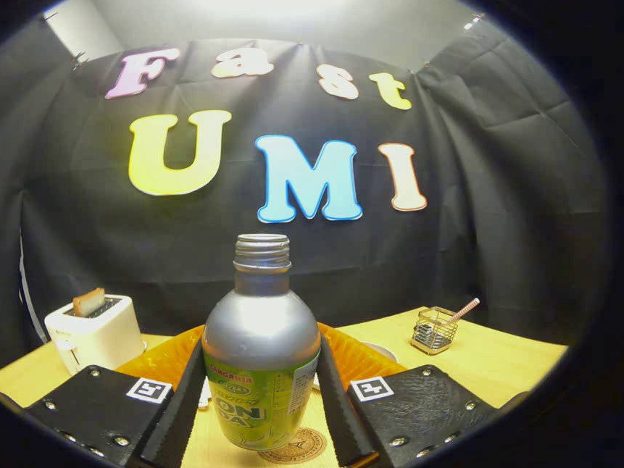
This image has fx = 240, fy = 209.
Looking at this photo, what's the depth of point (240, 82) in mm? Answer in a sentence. From the viewpoint of this photo, point (240, 82) is 620 millimeters away.
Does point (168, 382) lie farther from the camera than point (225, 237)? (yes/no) No
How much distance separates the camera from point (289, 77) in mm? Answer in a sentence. From the viewpoint of this photo, point (289, 77) is 688 millimeters away.
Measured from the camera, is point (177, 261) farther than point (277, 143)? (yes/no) No
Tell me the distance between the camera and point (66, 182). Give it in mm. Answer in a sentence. Measured from the camera, point (66, 182) is 395 millimeters away.
